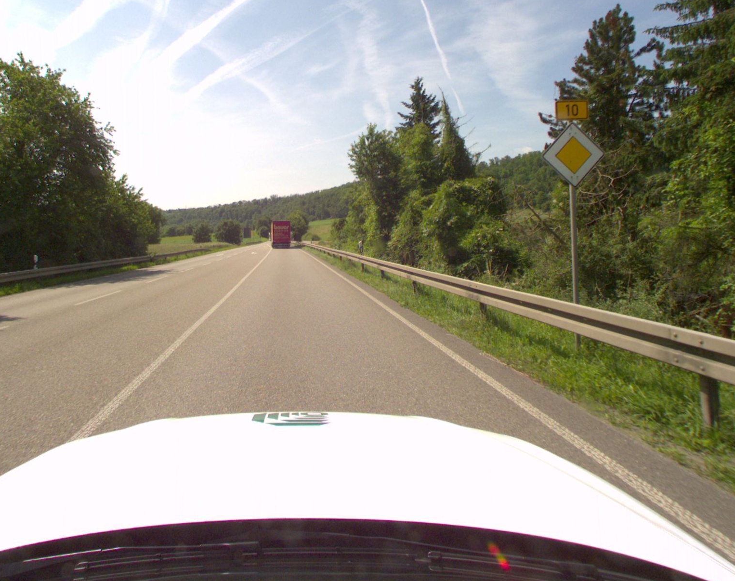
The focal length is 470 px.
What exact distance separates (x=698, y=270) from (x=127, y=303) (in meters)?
12.3

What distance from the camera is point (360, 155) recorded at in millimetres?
29729

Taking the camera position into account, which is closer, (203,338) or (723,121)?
(203,338)

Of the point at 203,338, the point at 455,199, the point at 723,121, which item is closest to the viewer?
the point at 203,338

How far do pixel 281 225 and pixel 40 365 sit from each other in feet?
196

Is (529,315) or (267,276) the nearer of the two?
(529,315)

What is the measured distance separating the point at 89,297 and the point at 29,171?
36.1 ft

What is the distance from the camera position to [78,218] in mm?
25804

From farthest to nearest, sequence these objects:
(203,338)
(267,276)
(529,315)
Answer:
(267,276) → (203,338) → (529,315)

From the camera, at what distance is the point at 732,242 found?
30.1 ft

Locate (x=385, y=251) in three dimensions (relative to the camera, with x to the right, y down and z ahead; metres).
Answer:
(0.91, -2.61, 31.30)

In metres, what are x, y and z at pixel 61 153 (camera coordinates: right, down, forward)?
(-17.77, -7.73, 23.75)

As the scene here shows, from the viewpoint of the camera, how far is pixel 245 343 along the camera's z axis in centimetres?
666

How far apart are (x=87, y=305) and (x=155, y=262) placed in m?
23.7

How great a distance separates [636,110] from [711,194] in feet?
29.4

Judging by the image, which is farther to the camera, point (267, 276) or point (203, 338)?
point (267, 276)

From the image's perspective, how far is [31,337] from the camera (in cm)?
678

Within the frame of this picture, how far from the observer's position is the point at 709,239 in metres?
10.5

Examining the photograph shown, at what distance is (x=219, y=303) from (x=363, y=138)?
22.3 metres

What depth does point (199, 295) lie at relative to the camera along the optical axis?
484 inches

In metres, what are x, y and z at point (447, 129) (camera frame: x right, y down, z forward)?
(4.73, -9.83, 29.18)

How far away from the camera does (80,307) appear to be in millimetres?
10292

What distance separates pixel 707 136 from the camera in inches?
334
